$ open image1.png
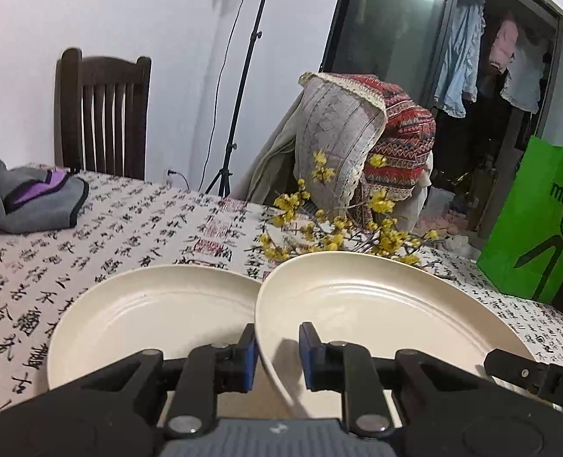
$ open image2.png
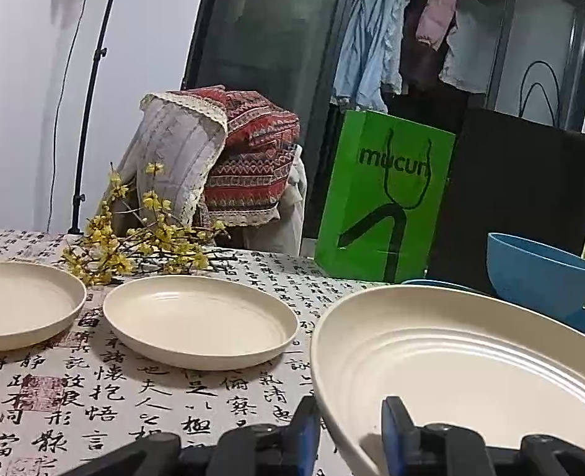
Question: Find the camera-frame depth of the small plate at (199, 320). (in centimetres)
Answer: 49.1

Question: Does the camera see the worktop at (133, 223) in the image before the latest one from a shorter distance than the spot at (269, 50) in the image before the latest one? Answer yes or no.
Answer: yes

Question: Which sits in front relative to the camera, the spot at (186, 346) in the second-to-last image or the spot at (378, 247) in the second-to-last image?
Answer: spot at (186, 346) in the second-to-last image

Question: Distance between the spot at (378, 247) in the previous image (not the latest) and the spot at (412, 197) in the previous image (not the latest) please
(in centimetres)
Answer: 78.1

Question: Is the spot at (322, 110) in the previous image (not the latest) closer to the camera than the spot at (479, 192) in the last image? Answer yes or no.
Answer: no

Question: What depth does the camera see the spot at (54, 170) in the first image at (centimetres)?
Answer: 42.7

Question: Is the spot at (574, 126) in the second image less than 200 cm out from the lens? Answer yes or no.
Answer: no

